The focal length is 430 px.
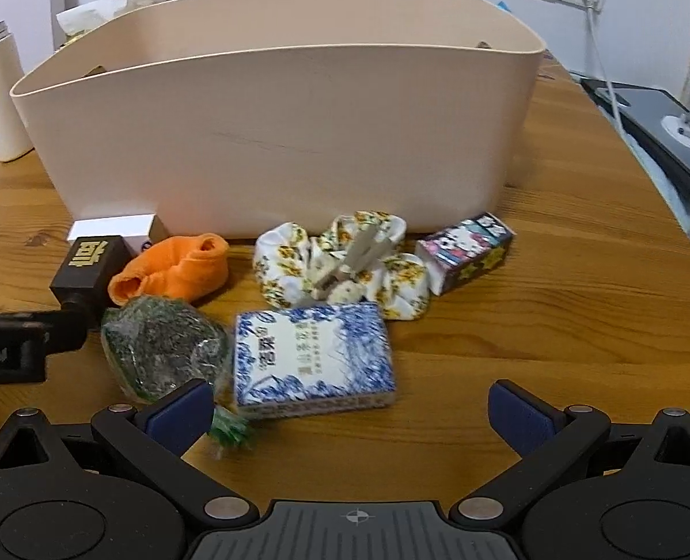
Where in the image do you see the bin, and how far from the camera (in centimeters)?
(273, 133), 18.4 centimeters

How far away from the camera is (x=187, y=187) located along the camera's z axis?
0.683 ft

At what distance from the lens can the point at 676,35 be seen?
509 millimetres

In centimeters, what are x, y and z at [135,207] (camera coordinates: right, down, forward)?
(-11.8, -4.1, 21.9)

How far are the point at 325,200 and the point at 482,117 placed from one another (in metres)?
0.088

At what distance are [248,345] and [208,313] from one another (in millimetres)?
50

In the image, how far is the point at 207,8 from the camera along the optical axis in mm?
298

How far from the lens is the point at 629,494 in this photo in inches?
2.03

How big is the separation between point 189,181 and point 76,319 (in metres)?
0.088

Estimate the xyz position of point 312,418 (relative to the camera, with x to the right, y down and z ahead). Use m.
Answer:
(-0.014, 0.059, 0.175)

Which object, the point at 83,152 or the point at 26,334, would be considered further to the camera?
the point at 83,152

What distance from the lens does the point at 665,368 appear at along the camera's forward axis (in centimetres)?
18.2

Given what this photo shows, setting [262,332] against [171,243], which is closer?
[262,332]

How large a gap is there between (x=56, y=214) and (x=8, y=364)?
216mm

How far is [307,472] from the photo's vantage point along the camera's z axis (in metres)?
0.159

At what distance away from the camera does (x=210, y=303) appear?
0.718 ft

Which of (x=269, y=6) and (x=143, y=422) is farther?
(x=269, y=6)

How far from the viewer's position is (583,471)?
71mm
